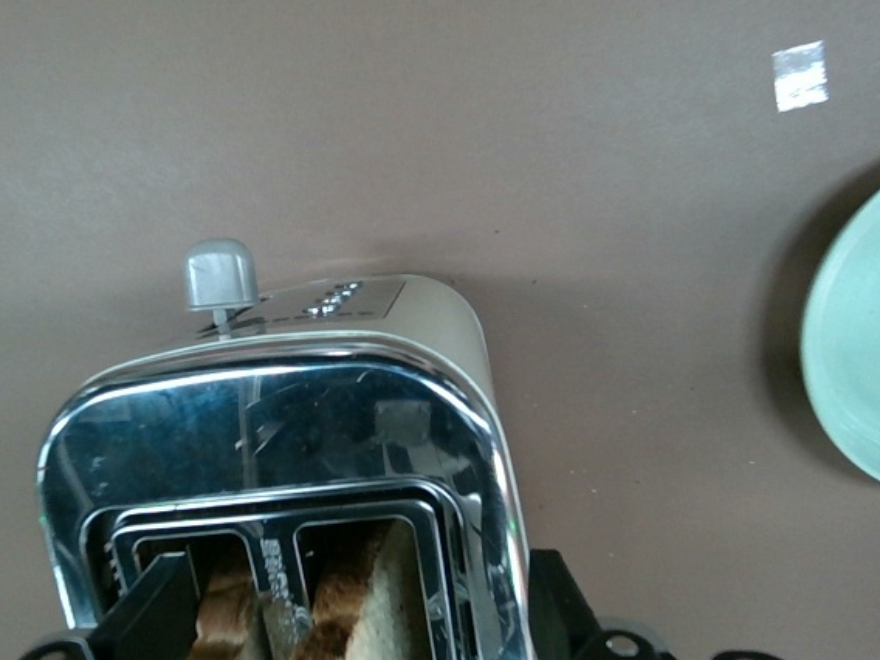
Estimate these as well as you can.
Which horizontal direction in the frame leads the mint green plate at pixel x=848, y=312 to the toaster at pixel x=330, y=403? left
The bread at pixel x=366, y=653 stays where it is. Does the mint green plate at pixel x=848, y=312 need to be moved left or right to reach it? left
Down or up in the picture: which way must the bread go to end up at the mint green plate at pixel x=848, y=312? up
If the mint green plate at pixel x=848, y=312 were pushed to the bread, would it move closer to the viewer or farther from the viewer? closer
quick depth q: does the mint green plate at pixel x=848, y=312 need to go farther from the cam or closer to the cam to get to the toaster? closer
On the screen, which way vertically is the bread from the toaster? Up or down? down
